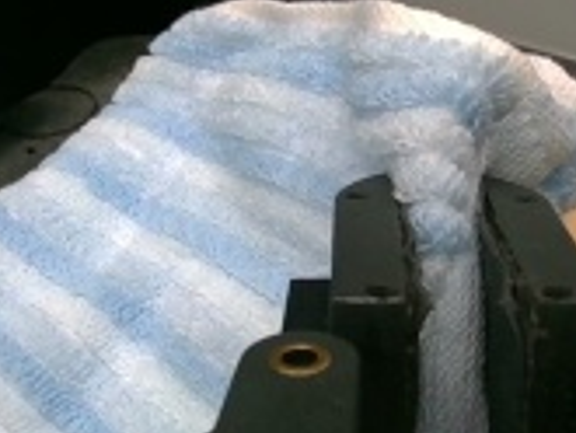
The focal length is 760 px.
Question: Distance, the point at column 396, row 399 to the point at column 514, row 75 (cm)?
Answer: about 6.1 centimeters

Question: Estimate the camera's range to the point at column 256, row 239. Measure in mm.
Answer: about 142 millimeters

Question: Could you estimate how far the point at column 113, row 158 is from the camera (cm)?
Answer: about 17.0 centimeters

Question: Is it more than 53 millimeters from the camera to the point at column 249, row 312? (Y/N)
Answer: Y

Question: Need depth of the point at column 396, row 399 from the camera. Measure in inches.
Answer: about 3.1 inches

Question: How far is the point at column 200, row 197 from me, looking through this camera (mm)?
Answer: about 157 millimeters

